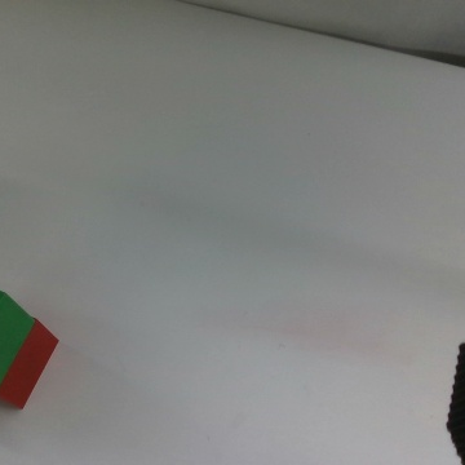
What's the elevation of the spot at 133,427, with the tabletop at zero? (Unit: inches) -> 0.0 inches
